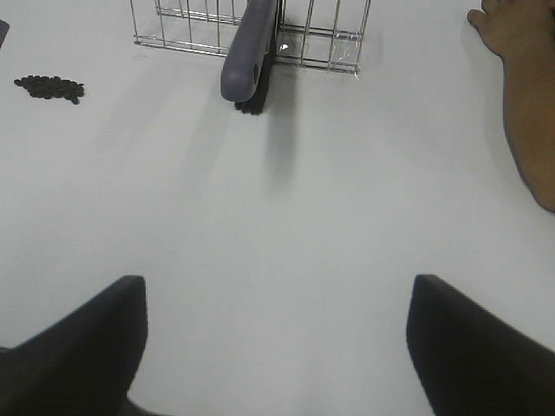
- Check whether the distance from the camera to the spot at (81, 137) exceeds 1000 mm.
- No.
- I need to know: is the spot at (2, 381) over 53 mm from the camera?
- Yes.
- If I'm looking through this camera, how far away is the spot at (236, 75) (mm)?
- 322 mm.
